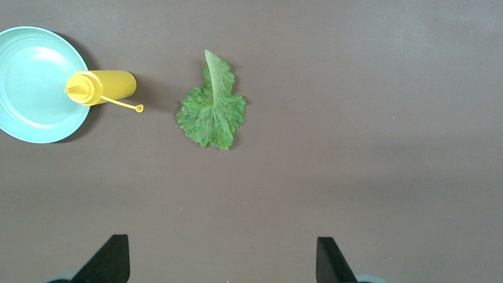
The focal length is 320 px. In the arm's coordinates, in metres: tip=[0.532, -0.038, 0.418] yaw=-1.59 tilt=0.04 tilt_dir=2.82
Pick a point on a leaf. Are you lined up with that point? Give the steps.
Leaf: pixel (210, 114)
Spot straight below the gripper: (241, 124)
Error right in the picture ≈ -0.054 m
Error up in the picture ≈ 0.020 m
Picture right, in the arm's axes = (cos(yaw), sin(yaw)) = (cos(-1.59), sin(-1.59)) = (-0.019, -1.000)
Picture up, in the arm's axes = (-sin(yaw), cos(yaw)) = (1.000, -0.019)
Move = error right × picture right + error up × picture up = -0.054 × (-0.019, -1.000) + 0.020 × (1.000, -0.019) = (0.021, 0.054) m
New position = tip + move = (0.532, -0.038) + (0.021, 0.054) = (0.553, 0.016) m
Length of the move = √(0.021² + 0.054²) = 0.058 m
Lined up (within 0.02 m)? 0.058 ≥ 0.02, so no
